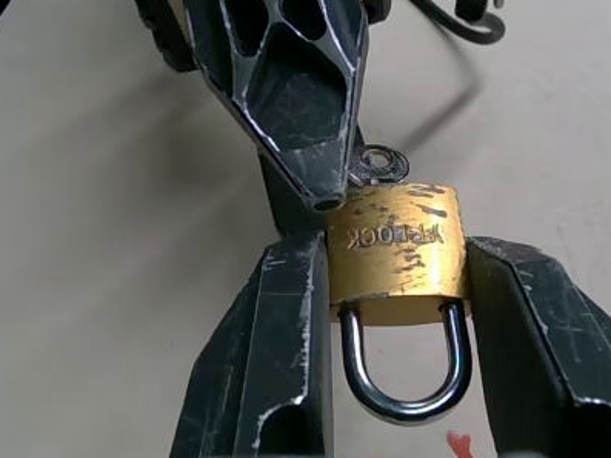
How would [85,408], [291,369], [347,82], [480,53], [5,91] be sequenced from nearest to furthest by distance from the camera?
[291,369], [347,82], [85,408], [5,91], [480,53]

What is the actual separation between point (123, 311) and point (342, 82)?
107 mm

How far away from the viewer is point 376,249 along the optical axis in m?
0.098

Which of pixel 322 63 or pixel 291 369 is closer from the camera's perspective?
pixel 291 369

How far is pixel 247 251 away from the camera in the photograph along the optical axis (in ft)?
0.624

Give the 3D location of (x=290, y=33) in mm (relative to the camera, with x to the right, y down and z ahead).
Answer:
(-2, -31, 96)

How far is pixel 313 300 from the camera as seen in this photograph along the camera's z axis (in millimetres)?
75

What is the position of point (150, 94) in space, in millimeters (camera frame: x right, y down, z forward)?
(-53, -46, 213)

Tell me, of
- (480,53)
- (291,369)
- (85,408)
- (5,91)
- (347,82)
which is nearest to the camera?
(291,369)

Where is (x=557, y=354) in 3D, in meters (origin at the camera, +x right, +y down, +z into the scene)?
(0.027, 0.014, 0.064)

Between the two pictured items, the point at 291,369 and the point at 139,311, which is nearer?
the point at 291,369

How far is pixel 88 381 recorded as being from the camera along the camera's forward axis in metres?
0.162

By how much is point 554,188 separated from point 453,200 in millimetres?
138

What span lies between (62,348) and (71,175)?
0.055m

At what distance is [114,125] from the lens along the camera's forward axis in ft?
0.669

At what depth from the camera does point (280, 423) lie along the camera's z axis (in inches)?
2.42

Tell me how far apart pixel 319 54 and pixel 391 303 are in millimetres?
41

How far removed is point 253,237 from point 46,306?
6.1 cm

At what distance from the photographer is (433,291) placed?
0.094 meters

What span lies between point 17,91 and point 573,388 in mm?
196

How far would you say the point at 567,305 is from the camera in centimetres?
7.0

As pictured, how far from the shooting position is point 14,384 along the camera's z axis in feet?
0.518

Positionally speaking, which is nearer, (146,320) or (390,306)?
(390,306)
